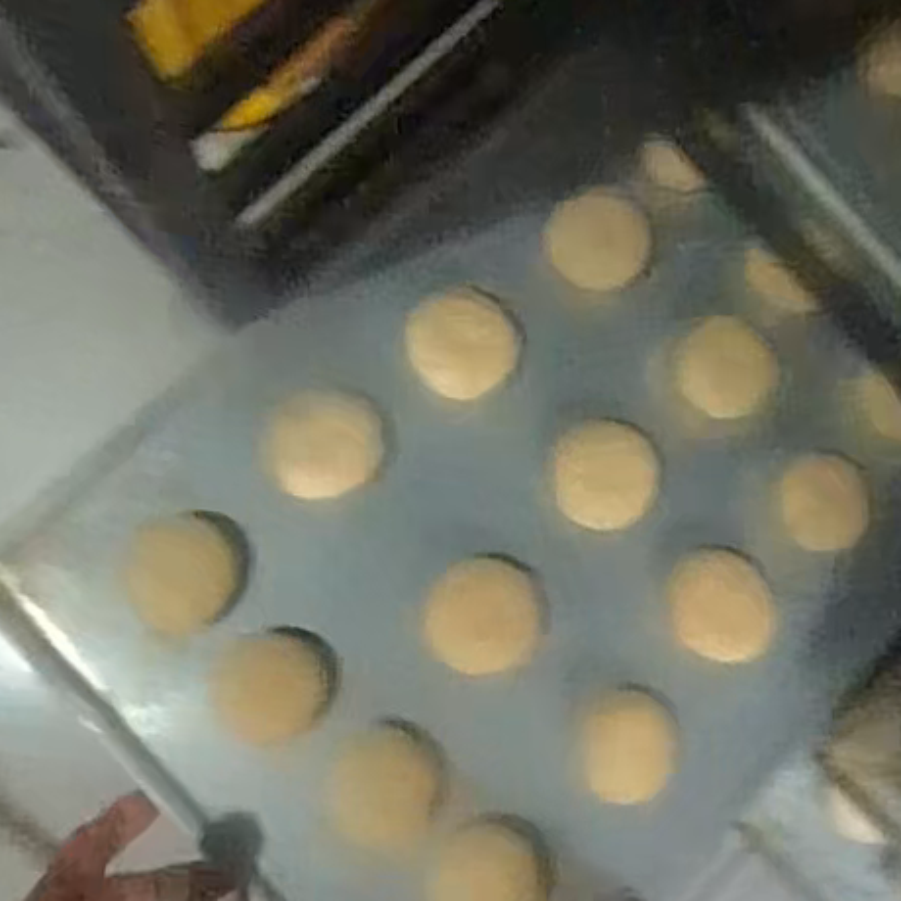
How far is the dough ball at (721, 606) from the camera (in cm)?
54.9
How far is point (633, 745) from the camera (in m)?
0.520
